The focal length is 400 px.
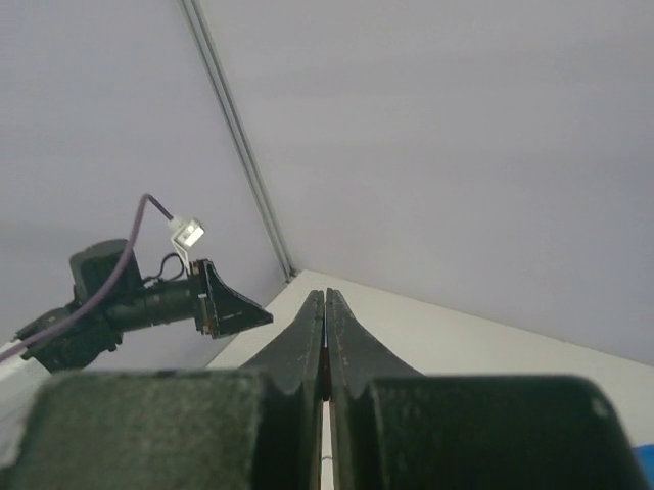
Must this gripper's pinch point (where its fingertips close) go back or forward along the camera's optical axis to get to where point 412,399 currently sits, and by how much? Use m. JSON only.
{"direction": "back", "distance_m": 0.117}

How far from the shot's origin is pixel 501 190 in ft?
2.271

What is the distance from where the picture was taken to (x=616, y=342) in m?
0.730

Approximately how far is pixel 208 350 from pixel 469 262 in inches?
26.98

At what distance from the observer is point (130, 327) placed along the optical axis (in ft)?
1.633

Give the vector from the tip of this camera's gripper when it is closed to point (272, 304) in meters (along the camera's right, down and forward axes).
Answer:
(-0.154, 0.134, 0.959)

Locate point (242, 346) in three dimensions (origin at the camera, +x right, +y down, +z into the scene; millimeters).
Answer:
(-215, 242, 1000)

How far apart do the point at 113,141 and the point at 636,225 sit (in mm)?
917

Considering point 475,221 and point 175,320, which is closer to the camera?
point 175,320

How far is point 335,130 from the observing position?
2.711 ft

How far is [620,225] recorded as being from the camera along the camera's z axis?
61.0 cm

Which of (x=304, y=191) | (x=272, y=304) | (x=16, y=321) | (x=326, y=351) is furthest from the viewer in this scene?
(x=272, y=304)

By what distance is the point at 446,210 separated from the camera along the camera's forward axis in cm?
78.4

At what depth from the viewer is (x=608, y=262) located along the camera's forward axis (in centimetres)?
65.4

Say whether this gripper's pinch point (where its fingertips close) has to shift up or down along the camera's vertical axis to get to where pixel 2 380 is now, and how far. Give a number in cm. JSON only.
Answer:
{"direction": "down", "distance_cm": 11.8}

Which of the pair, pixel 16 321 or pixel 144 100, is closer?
pixel 16 321

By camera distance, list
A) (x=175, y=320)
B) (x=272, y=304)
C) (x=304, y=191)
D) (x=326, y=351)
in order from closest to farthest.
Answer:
(x=326, y=351)
(x=175, y=320)
(x=304, y=191)
(x=272, y=304)

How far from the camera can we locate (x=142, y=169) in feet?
2.712

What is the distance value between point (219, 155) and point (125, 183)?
0.241 meters

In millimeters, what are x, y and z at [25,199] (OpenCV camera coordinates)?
(-519, -87, 675)

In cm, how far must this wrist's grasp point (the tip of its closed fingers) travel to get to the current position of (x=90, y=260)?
41.2

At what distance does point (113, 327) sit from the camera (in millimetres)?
488

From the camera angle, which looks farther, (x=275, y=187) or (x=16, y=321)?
(x=275, y=187)

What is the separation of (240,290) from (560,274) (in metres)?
0.777

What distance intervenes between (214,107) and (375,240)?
1.614ft

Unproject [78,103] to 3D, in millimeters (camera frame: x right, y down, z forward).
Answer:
(-450, -264, 710)

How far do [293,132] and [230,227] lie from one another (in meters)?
0.308
